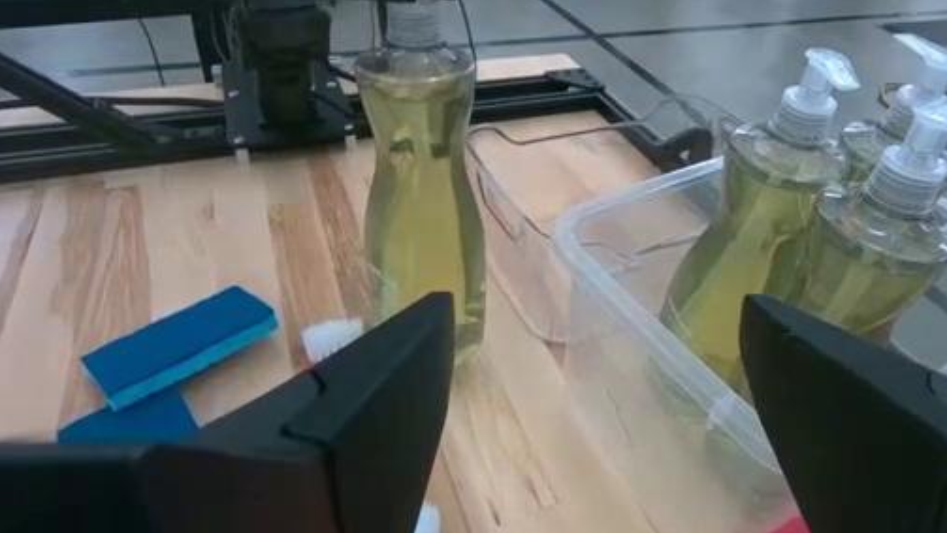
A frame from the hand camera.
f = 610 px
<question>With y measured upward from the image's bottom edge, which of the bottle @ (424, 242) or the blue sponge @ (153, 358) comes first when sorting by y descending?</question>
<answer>the bottle</answer>
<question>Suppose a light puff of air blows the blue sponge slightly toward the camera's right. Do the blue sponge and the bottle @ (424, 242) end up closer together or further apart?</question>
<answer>closer together</answer>
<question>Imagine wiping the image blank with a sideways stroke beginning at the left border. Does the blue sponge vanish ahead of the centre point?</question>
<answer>yes</answer>
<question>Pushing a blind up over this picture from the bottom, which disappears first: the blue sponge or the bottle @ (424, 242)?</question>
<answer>the blue sponge</answer>
